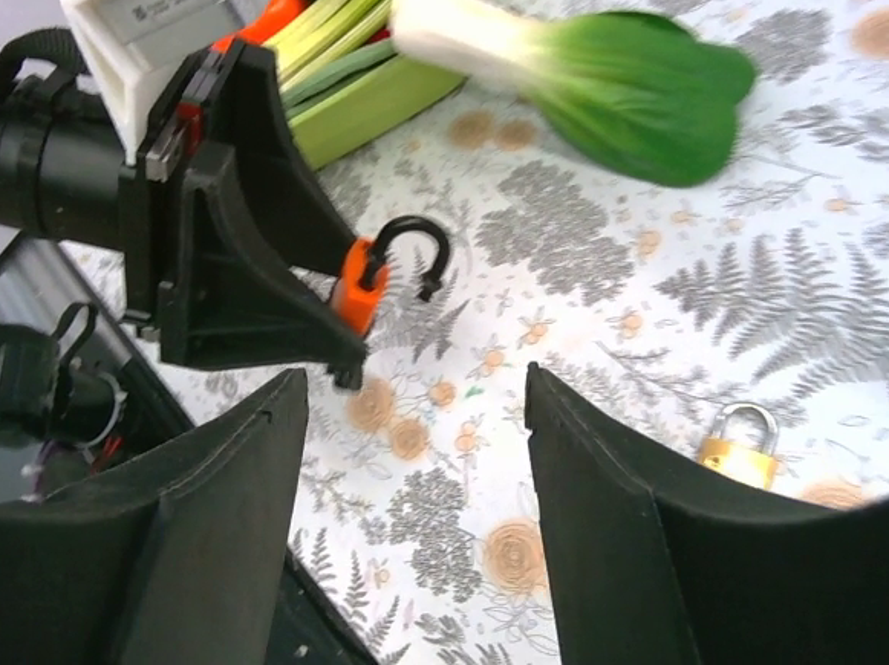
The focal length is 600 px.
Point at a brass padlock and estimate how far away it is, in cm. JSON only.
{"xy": [752, 467], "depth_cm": 32.3}
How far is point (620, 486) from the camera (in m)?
0.08
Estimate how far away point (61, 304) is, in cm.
64.2
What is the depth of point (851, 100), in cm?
38.1
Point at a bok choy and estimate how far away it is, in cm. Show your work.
Position in the image: (643, 95)
Endpoints: (390, 11), (738, 127)
Span in pixels = √((738 − 390)² + (127 − 11)²) = 367 px
True span ≈ 23.6 cm
Depth = focal length × true span ÷ span in pixels = 600 × 23.6 ÷ 367 = 38.6 cm
